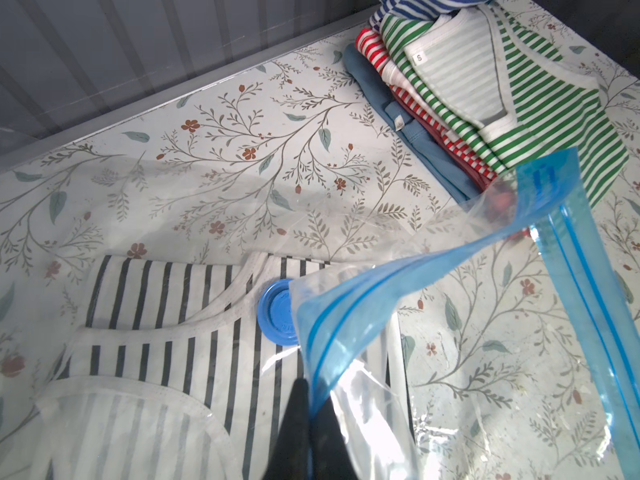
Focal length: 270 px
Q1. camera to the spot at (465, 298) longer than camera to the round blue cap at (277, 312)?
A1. Yes

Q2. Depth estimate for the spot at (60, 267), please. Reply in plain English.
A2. The depth of the spot at (60, 267) is 22.8 cm.

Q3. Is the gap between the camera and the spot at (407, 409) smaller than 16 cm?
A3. No

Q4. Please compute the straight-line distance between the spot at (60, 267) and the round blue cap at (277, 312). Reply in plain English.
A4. Going straight from the spot at (60, 267) to the round blue cap at (277, 312) covers 19.7 cm.

